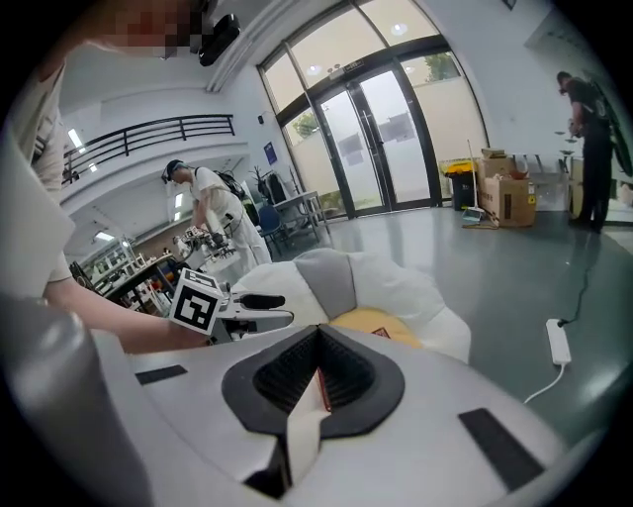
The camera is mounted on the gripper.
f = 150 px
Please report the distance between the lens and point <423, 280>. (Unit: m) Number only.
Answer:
0.50
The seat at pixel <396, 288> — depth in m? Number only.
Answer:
0.52
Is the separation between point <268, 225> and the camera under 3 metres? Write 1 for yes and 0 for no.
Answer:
1
